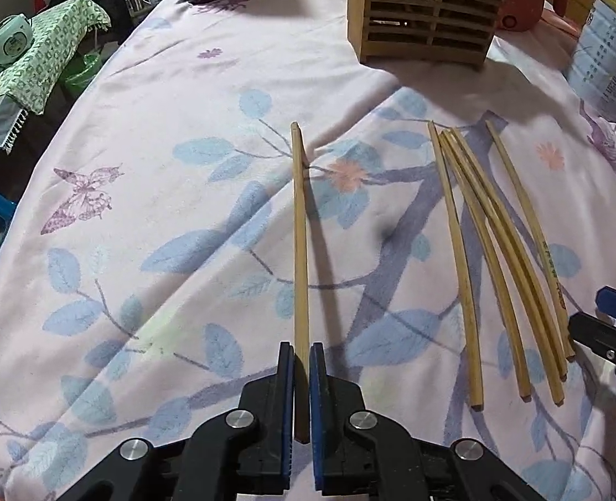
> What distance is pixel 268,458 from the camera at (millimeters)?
The estimated depth of pixel 268,458 from the camera is 61 mm.
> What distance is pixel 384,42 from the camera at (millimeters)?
The estimated depth of pixel 384,42 from the camera is 272 mm.
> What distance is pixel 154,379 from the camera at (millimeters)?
The estimated depth of pixel 154,379 from the camera is 156 mm.
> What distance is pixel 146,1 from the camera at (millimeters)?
The estimated depth of pixel 146,1 from the camera is 1573 mm.
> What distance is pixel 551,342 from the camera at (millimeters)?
The estimated depth of pixel 551,342 from the camera is 166 mm.
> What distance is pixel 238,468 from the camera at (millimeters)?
The estimated depth of pixel 238,468 from the camera is 58 mm.
